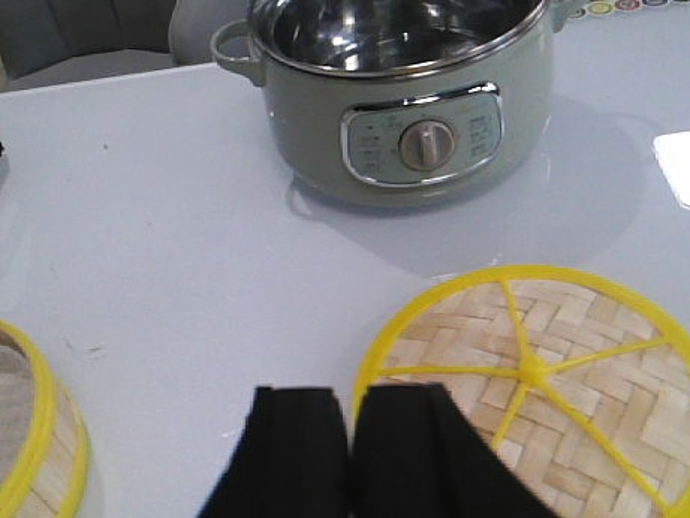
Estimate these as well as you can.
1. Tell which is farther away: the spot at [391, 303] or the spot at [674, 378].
spot at [391, 303]
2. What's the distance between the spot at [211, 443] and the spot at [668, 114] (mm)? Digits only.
478
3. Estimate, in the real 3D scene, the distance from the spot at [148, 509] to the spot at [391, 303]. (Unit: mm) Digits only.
216
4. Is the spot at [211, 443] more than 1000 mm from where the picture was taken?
Nope
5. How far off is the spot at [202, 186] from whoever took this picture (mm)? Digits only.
678
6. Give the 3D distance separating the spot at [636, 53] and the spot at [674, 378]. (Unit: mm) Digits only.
401
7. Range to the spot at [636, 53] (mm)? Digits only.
725
